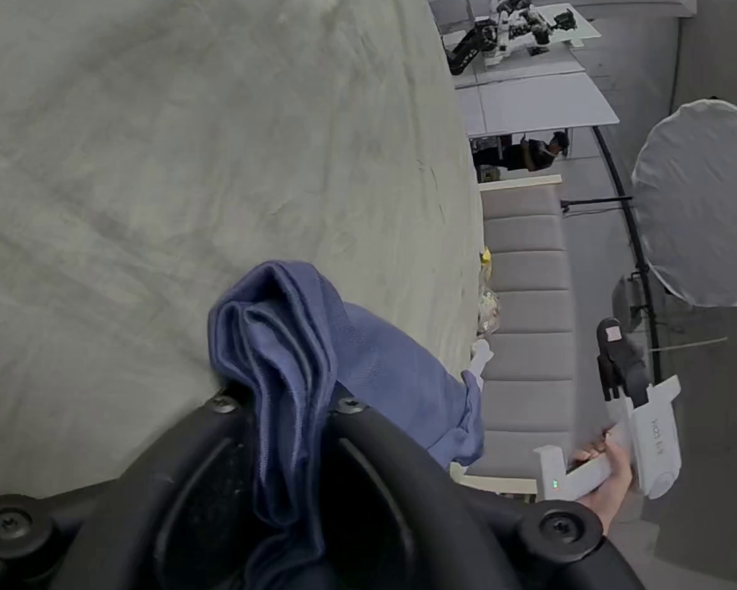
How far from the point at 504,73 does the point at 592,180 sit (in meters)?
6.003

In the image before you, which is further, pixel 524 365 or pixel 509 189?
pixel 509 189

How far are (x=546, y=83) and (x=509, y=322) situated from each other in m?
2.976

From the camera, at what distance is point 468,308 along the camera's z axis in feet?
2.588

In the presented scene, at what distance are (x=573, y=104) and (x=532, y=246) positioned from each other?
91.23 inches

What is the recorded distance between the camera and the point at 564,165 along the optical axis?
26.502 feet

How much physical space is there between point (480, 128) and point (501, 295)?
7.148ft

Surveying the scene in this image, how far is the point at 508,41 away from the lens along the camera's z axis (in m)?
2.147

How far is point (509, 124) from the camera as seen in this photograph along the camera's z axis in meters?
2.754

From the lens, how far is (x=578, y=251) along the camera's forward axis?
6894 mm

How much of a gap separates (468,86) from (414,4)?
340.4 centimetres

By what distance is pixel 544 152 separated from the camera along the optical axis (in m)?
3.953

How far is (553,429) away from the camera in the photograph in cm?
104.6

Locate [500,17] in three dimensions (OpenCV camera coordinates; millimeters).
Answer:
(1101, -1909, 1997)

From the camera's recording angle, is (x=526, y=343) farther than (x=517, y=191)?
No

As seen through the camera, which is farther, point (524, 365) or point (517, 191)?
point (517, 191)

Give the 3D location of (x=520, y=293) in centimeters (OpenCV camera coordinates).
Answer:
(55.4, 1.1, 125.5)

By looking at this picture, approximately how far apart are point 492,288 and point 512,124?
216.3 cm

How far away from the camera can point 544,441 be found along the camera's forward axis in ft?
3.410

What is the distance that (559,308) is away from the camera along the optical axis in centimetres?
118.8

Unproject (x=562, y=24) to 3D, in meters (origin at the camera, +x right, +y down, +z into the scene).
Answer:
(1.702, -1.976, 2.060)
